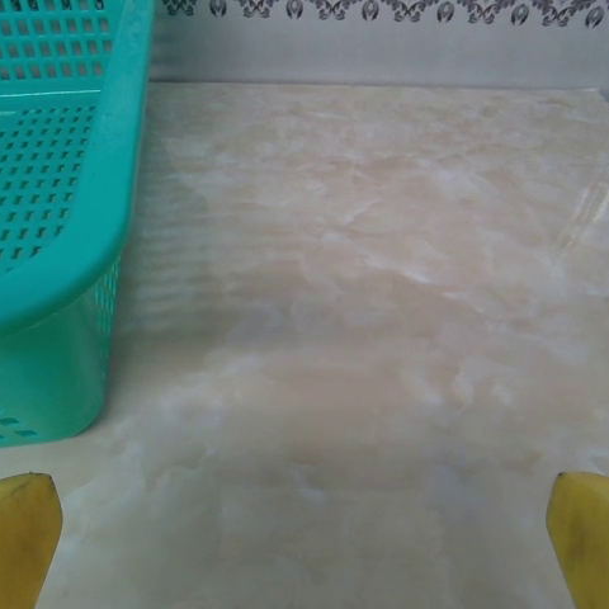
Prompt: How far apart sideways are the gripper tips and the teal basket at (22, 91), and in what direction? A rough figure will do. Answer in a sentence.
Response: The arm's lateral step to align the jaws with the teal basket at (22, 91) is 8 inches left.

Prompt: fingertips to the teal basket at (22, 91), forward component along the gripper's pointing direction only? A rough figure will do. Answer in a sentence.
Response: In the pointing direction, the distance still to close between the jaws and the teal basket at (22, 91) is 12 inches.

